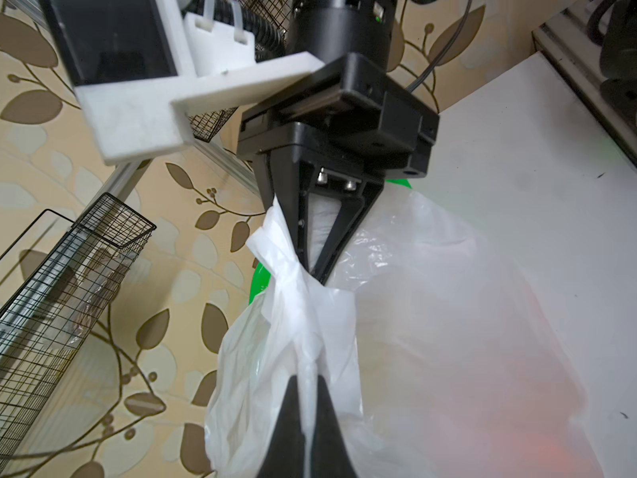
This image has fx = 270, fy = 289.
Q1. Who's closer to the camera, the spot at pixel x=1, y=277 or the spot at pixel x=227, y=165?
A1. The spot at pixel x=1, y=277 is in front.

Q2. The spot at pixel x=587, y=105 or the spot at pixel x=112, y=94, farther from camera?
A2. That would be the spot at pixel x=587, y=105.

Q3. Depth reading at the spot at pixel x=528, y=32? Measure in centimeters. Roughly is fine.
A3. 51 cm, roughly.

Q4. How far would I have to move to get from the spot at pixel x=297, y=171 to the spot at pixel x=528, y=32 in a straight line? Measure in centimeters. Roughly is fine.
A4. approx 65 cm

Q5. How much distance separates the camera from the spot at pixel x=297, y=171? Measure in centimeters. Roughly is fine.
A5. Maybe 13 cm.

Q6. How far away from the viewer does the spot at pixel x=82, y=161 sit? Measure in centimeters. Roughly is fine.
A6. Approximately 53 cm.

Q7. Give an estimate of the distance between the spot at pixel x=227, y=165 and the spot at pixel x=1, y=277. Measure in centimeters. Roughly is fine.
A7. They're about 53 cm apart.

